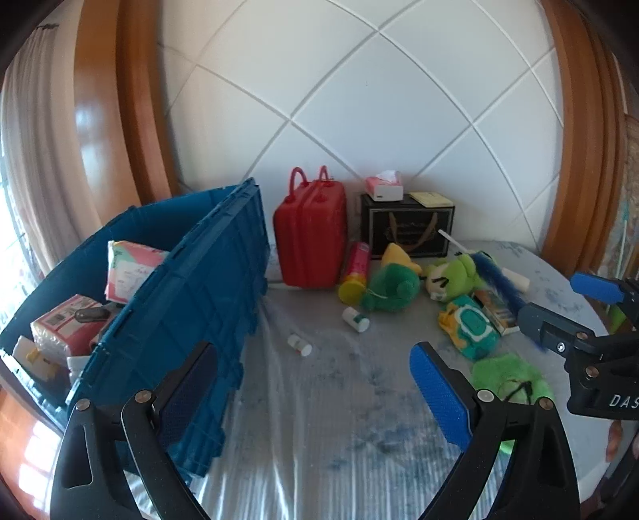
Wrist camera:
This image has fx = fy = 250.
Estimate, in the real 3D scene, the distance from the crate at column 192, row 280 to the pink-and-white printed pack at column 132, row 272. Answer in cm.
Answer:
Close to 7.7 cm.
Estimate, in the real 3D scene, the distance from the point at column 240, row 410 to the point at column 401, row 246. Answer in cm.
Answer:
Close to 59.9 cm.
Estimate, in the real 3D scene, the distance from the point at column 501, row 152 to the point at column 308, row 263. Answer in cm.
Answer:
Close to 76.9 cm.
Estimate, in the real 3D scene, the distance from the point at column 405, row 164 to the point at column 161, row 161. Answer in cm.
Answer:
Close to 78.7 cm.
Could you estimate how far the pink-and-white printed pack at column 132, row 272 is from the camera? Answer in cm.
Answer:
22.9 cm.
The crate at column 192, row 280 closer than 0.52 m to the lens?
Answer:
yes
